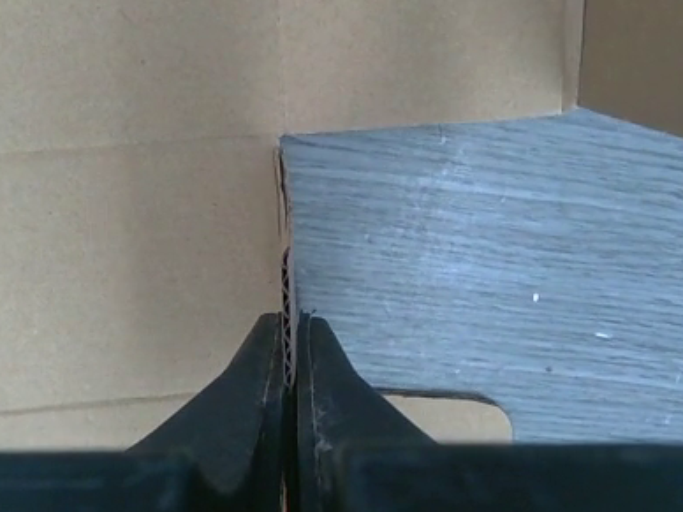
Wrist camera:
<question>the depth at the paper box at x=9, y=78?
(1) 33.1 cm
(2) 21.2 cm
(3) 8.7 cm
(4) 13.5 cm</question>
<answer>4</answer>
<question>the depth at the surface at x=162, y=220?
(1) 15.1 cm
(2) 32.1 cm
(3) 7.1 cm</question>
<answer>1</answer>
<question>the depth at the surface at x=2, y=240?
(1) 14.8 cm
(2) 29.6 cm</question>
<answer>1</answer>
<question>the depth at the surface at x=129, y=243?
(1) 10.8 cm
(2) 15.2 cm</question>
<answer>2</answer>
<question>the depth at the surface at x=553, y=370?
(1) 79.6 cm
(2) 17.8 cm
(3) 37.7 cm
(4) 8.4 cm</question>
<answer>2</answer>
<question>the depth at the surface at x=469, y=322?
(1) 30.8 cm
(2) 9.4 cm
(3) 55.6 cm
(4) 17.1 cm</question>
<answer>4</answer>
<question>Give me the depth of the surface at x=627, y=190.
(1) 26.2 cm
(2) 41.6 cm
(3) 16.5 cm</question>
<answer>3</answer>
